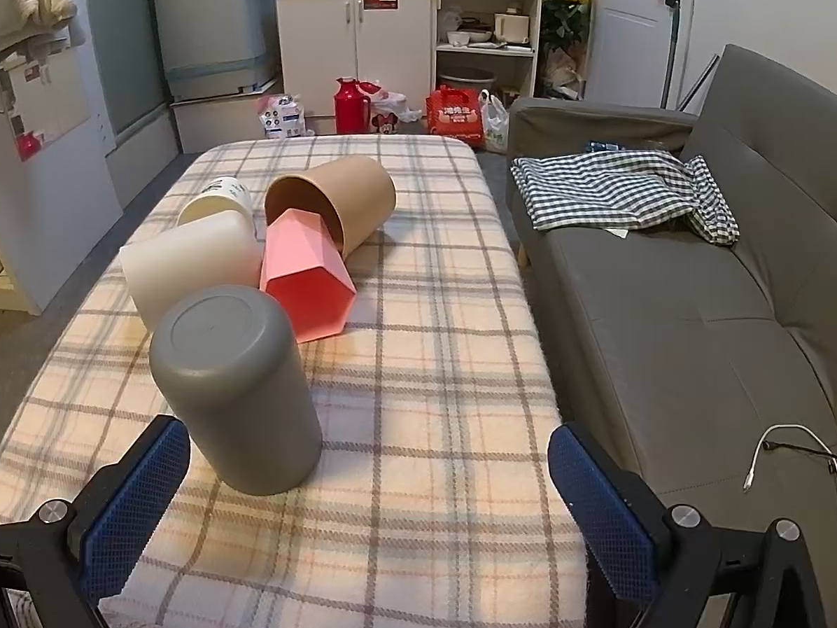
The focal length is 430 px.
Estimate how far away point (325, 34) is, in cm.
167.3
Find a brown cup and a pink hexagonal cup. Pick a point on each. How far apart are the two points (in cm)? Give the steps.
Brown cup: at (349, 191), depth: about 33.0 cm
Pink hexagonal cup: at (306, 276), depth: about 27.4 cm
Gap across the image: about 7.4 cm
Depth gap = 33.0 - 27.4 = 5.6 cm
Total distance = sqrt(gap across the image^2 + depth gap^2) = sqrt(7.4^2 + 5.6^2) = 9.3 cm
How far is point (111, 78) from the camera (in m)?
1.38
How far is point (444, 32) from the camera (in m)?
1.77
